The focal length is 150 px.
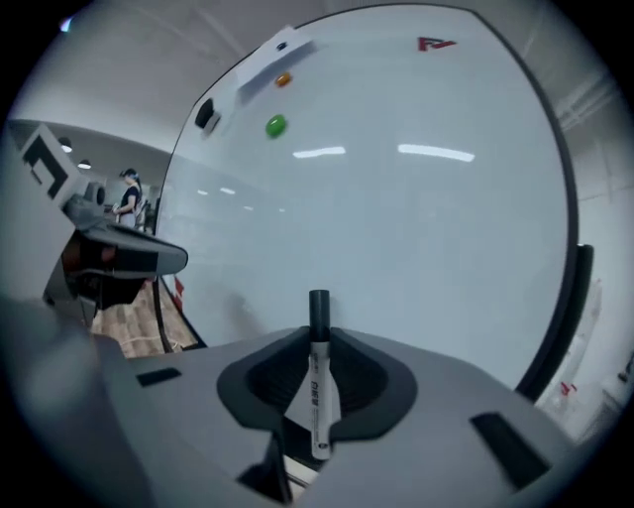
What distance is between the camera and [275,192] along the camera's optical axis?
0.156 metres

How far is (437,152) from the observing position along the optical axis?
88 mm

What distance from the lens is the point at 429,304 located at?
0.094m

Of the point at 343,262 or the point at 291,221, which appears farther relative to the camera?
the point at 291,221

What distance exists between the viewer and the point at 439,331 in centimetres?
8.9

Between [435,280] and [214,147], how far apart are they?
42.3cm

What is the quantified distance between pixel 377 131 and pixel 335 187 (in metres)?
0.066

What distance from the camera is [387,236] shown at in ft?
0.354

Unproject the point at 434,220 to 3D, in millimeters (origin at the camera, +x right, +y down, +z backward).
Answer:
(84, -24, -93)

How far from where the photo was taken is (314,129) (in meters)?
0.136

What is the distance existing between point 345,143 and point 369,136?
0.023m

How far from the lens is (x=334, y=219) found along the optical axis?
0.416ft

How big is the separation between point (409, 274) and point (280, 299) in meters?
0.123

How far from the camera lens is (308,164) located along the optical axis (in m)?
0.138

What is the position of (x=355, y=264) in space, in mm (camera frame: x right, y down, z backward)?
(28, 9, -119)

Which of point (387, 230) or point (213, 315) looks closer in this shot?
point (387, 230)

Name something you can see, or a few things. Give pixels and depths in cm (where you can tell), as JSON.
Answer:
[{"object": "person", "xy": [130, 193]}, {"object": "white whiteboard marker", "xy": [318, 388], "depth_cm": 9.4}]

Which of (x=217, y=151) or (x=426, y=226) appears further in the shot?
(x=217, y=151)
